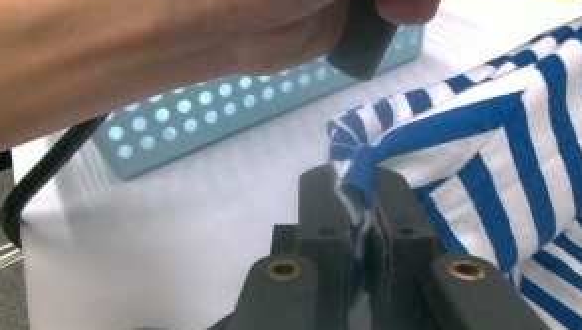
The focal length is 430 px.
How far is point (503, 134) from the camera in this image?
0.131 meters

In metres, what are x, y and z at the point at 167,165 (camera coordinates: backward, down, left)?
(-0.309, 0.001, 0.087)

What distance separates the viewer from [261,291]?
2.55 inches

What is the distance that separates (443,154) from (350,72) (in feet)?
0.259

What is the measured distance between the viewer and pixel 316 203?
0.089 m

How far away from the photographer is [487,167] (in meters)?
0.124

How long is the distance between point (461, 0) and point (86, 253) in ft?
1.362

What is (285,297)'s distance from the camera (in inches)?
2.48

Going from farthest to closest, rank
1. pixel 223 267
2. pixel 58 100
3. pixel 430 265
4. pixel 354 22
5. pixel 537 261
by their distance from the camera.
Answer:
pixel 223 267, pixel 537 261, pixel 354 22, pixel 58 100, pixel 430 265

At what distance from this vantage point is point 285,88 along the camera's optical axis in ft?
1.047

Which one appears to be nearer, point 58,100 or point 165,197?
point 58,100

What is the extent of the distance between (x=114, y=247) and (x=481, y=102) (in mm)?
221

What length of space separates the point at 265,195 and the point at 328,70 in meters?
0.117

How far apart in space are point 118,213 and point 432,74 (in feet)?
0.846

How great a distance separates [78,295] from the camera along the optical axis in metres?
0.237

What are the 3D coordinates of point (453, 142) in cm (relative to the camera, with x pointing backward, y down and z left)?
(-12.1, -0.6, -4.6)

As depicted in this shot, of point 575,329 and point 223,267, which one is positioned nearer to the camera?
point 575,329

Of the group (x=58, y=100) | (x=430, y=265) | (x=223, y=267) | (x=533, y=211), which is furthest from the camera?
(x=223, y=267)

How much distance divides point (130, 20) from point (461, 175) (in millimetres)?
117

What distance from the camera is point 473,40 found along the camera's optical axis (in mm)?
380

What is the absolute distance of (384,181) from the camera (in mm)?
97

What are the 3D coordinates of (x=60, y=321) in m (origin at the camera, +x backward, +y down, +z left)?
(-0.226, 0.081, 0.119)

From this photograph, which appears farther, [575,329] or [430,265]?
[575,329]
